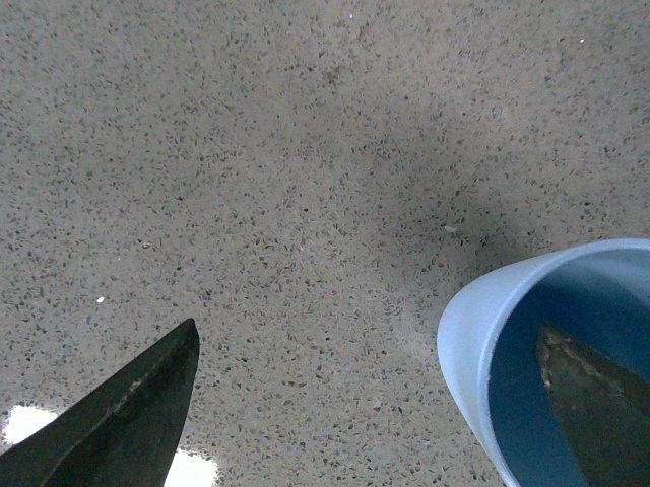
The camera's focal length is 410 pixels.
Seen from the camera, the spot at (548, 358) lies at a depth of 95 mm.
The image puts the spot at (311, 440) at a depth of 201 mm.
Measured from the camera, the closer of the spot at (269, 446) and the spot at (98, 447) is the spot at (98, 447).
